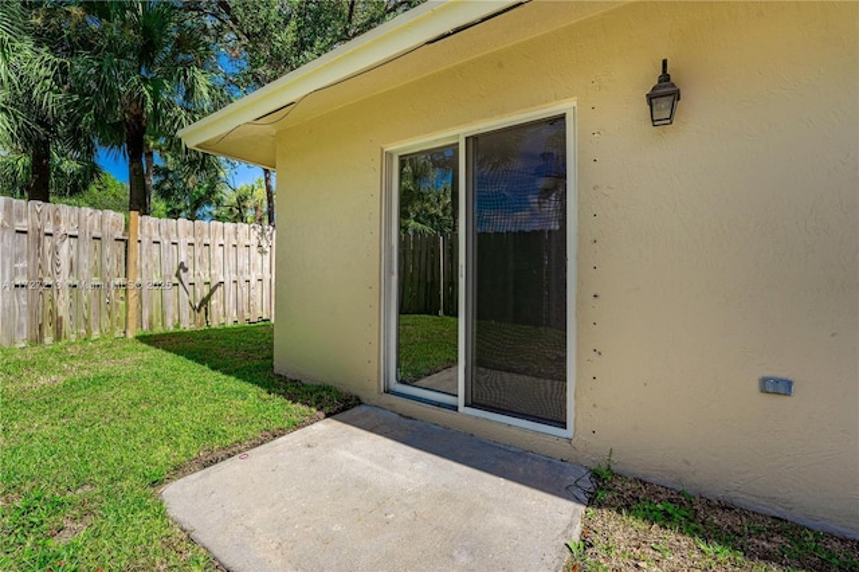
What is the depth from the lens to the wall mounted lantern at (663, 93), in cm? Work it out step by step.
Edge pixels: (667, 60), (650, 117)
Actual span across the line of sight ≈ 32.4 cm
Span in the image = √((667 − 650)² + (117 − 60)²) = 59 px
Focal length ≈ 400 px
Distance = focal length × actual span / span in the image = 400 × 32.4 / 59 = 219.7 cm
